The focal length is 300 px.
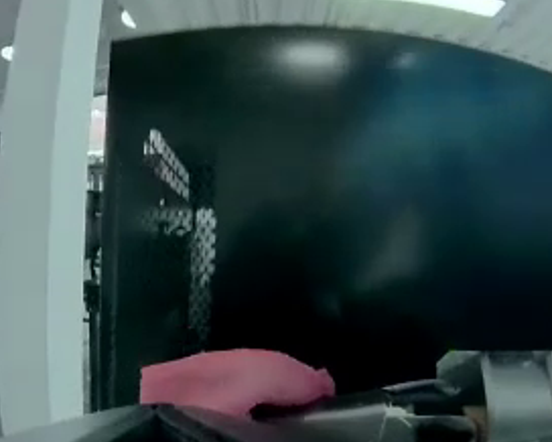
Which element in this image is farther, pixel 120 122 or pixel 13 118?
pixel 13 118

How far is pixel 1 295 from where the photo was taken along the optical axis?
70.9cm

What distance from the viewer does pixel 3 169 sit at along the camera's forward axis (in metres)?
0.734

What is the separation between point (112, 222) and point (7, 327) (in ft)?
3.270

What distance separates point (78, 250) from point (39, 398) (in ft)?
1.801

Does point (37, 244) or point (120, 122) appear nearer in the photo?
point (120, 122)

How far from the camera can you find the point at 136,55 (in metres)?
0.175

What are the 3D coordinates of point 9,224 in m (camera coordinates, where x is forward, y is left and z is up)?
(0.725, 0.830, 0.010)

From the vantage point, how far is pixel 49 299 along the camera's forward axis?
0.730 metres

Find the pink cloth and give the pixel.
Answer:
[234, 378]

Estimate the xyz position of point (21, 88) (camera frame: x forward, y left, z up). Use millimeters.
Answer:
(755, 802, 491)

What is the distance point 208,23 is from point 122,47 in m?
2.781

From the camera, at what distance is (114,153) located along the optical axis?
0.170 meters

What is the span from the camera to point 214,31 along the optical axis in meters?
0.186

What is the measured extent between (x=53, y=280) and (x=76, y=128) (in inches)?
20.98

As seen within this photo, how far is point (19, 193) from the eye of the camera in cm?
73.3

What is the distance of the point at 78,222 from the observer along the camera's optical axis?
0.900 m
